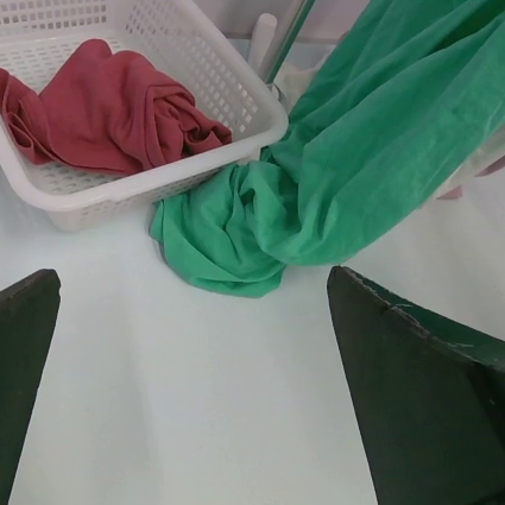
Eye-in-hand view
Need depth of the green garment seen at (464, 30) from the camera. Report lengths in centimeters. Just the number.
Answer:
32.6
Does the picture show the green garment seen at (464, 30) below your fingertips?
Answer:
no
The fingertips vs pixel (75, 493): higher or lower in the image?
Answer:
higher
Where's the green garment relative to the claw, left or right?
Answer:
right
